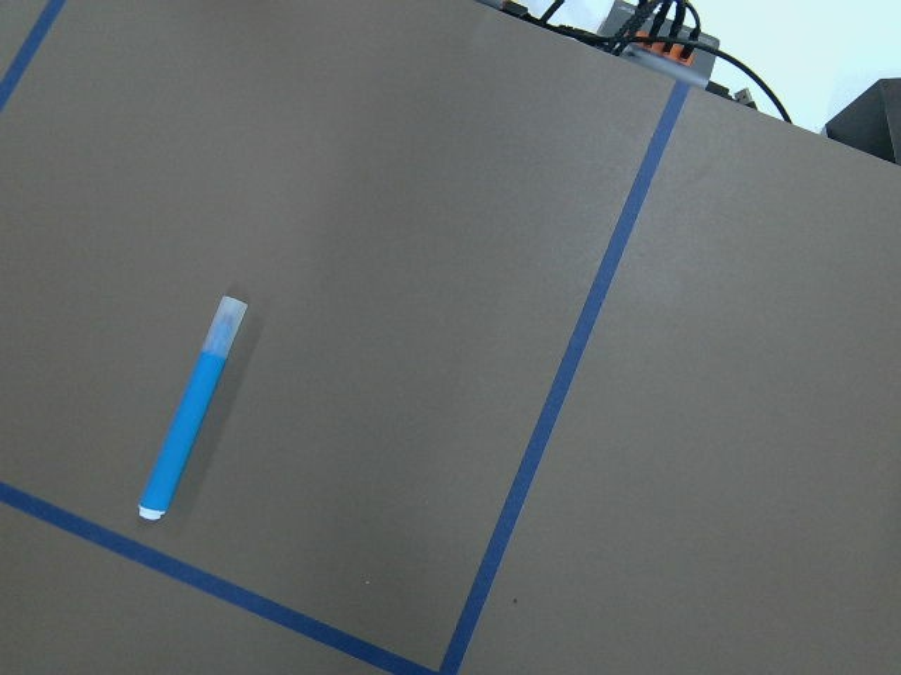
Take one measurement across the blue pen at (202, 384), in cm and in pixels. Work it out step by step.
Actual span ≈ 13.3 cm
Edges: (148, 519), (236, 300)
Span in the image = √((236 − 148)² + (519 − 300)²) = 236 px
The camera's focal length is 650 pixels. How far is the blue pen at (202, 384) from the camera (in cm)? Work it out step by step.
Depth = focal length × actual span / span in the image = 650 × 13.3 / 236 = 36.6 cm
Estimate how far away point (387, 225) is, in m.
0.407
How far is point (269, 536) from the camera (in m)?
0.373
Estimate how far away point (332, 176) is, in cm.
41.2
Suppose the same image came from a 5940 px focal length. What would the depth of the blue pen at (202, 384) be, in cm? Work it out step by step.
Depth = focal length × actual span / span in the image = 5940 × 13.3 / 236 = 334.8 cm
